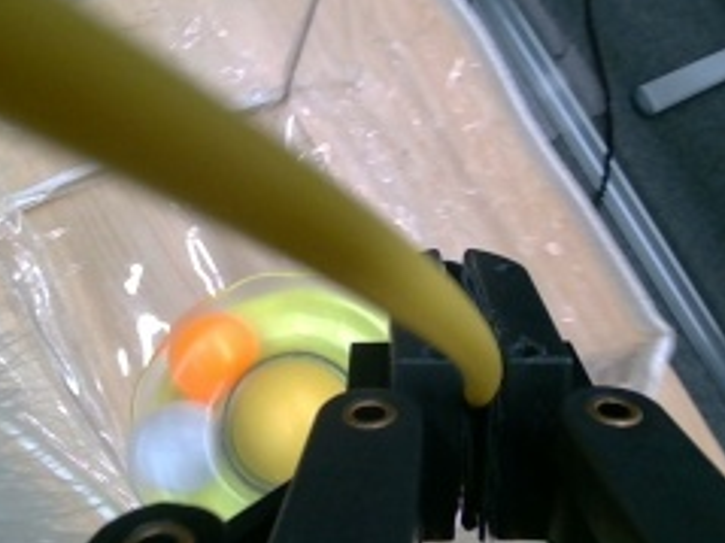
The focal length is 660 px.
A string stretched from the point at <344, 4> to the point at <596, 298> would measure 283 mm.
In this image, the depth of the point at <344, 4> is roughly 476 mm.
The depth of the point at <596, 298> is 478 mm.
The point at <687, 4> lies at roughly 1546 mm from the camera.
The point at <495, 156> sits 481 mm from the camera.
